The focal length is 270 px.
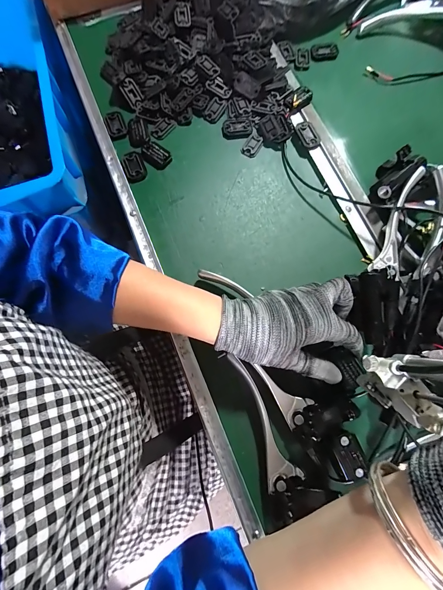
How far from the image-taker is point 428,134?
0.417m

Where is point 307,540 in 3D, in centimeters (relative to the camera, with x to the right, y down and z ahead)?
(5.3, 15.1, 16.8)

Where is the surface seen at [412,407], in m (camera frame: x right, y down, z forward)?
(0.145, 0.085, 0.207)

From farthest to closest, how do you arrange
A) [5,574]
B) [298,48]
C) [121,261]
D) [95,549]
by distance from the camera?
[298,48] → [121,261] → [95,549] → [5,574]

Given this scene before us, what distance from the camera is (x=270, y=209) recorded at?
0.366m

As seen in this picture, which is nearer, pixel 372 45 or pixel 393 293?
pixel 393 293

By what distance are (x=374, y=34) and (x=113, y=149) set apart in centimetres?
45.7

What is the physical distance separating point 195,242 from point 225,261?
0.047 meters

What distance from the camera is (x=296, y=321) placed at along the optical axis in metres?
0.253

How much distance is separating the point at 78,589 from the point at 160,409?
21.1 cm

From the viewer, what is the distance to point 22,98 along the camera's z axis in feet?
2.072

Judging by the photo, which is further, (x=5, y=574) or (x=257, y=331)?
(x=257, y=331)

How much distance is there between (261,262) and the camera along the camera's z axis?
35.1 centimetres

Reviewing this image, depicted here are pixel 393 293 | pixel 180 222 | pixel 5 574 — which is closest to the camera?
pixel 5 574

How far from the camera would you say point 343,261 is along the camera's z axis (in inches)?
14.03

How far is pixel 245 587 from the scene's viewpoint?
171 millimetres

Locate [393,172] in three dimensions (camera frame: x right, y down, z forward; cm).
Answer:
(22.0, -15.6, 34.8)

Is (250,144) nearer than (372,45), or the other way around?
(250,144)

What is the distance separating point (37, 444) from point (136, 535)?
0.858 feet

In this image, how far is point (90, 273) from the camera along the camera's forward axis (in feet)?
0.819

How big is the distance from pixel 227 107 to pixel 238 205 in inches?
6.07

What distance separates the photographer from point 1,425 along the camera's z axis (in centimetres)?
14.5

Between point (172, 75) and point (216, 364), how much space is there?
400 millimetres
